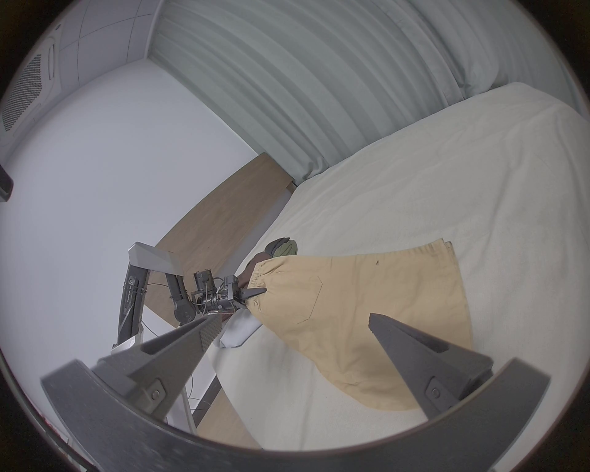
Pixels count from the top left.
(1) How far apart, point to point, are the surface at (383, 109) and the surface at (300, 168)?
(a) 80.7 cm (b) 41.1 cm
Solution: (a)
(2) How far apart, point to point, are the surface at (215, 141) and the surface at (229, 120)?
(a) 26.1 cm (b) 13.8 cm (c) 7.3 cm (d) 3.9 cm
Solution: (a)
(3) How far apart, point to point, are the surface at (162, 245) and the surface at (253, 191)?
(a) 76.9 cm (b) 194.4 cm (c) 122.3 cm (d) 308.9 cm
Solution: (a)
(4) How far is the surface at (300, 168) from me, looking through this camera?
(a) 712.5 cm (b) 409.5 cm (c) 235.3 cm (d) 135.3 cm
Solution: (d)
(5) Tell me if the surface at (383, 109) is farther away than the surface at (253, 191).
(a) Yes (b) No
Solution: (b)
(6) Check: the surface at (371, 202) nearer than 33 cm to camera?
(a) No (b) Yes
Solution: (a)
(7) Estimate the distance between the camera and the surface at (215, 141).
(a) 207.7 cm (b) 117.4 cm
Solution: (b)
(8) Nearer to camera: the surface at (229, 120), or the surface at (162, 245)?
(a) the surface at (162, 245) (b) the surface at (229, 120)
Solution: (a)
